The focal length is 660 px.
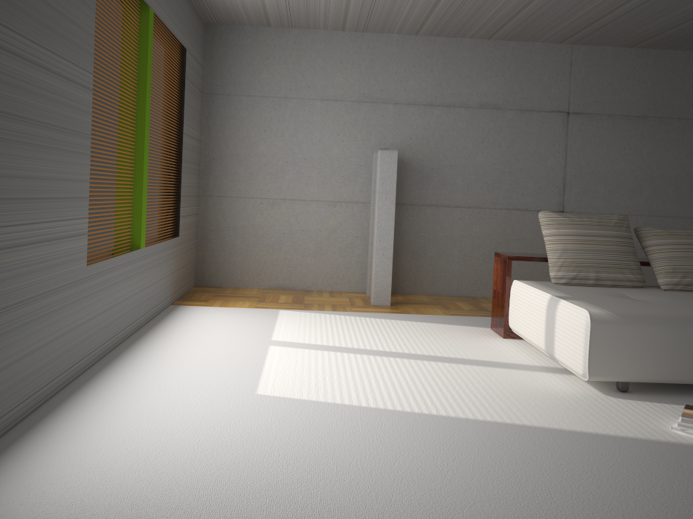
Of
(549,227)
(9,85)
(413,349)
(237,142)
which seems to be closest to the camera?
(9,85)

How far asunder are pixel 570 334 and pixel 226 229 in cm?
467

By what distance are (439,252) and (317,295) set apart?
1617mm

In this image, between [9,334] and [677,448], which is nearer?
[9,334]

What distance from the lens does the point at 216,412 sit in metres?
3.51

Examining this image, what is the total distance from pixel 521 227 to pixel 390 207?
1.99 m

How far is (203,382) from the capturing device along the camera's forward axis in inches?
158

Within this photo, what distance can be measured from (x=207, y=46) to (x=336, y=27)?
5.07ft

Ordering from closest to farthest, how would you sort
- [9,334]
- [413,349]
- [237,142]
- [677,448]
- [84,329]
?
[9,334]
[677,448]
[84,329]
[413,349]
[237,142]

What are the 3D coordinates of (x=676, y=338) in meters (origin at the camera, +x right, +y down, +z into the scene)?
(2.05, 0.49, 4.14)

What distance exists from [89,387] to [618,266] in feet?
13.4

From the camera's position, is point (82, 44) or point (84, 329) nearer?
point (82, 44)

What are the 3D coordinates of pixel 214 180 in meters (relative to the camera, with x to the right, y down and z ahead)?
(-1.58, -0.95, 7.82)

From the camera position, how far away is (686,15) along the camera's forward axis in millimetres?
6509

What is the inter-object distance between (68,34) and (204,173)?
4.34 meters

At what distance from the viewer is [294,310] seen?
21.6 feet

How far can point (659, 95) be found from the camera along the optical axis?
8.00 meters

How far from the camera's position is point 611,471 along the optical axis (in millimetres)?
2989

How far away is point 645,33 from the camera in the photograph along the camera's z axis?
7221 millimetres

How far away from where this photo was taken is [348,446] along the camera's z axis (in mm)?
3129

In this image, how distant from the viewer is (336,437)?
10.6 feet

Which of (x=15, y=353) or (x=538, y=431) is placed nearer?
(x=15, y=353)

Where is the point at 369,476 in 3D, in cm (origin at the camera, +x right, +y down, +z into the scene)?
(10, 90, 282)
